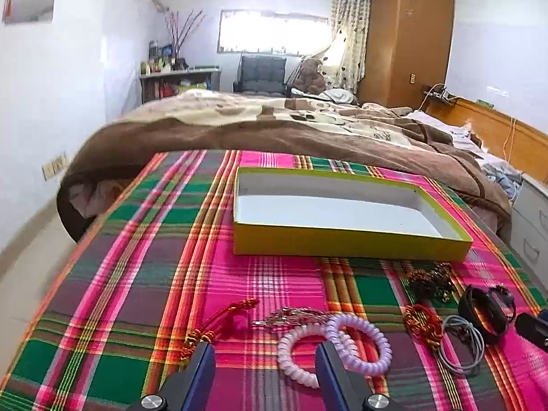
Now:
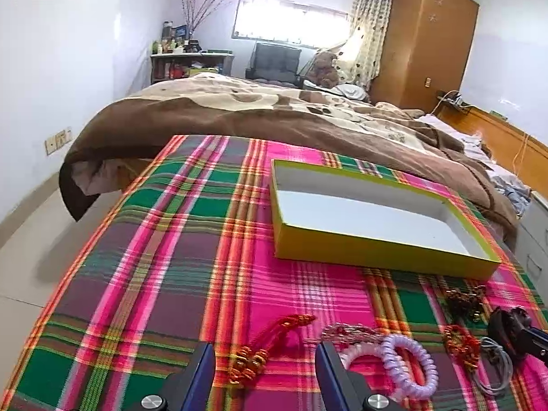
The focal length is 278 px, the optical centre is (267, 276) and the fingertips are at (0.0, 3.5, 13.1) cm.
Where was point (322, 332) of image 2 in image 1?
[270, 315]
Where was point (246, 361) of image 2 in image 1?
[195, 340]
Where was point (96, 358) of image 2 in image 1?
[76, 344]
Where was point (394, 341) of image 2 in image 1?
[340, 320]
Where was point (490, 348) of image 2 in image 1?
[460, 326]
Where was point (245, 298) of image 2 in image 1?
[202, 290]
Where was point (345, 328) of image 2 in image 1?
[292, 310]
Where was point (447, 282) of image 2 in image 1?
[413, 265]
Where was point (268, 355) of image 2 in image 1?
[216, 336]
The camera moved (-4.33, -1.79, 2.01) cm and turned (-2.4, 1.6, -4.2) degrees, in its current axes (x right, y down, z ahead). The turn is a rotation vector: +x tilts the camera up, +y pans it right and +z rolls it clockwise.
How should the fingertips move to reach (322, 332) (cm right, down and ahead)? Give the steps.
Match in image 1: (270, 315)
Lens distortion: small
Corrected for the turn = (270, 315) rotated by (2.4, -1.6, 4.2) degrees = (260, 303)
Disparity in x = 260 - 322 = -62 px
Pixels from centre = 260 - 267 = -7 px
Depth = (focal length * move right - pixels from centre * move ahead) / disparity = (278 * (-4.33) - (-7) * 2.01) / (-62) = (-1203.74 - (-14.07)) / (-62) = -1189.67 / (-62) = 19.2 cm
Right of the camera ≈ 3.9 cm
Down from the camera ≈ 4.0 cm
Offset = (right, down, depth) - fingertips = (3.9, 4.0, 19.2) - (0.0, 3.5, 13.1) = (3.9, 0.5, 6.1) cm
Is that point where the fingertips would close? no
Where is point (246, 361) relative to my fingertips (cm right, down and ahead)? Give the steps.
Match in image 1: (195, 340)
Lens distortion: small
Corrected for the turn = (195, 340) rotated by (2.4, -1.6, 4.2) degrees = (183, 323)
Disparity in x = 183 - 246 = -63 px
Pixels from centre = 183 - 267 = -84 px
Depth = (focal length * move right - pixels from centre * move ahead) / disparity = (278 * (-4.33) - (-84) * 2.01) / (-63) = (-1203.74 - (-168.84)) / (-63) = -1034.9 / (-63) = 16.4 cm
Right of the camera ≈ -1.3 cm
Down from the camera ≈ 5.2 cm
Offset = (right, down, depth) - fingertips = (-1.3, 5.2, 16.4) - (0.0, 3.5, 13.1) = (-1.3, 1.7, 3.3) cm
Is that point where the fingertips would close? no
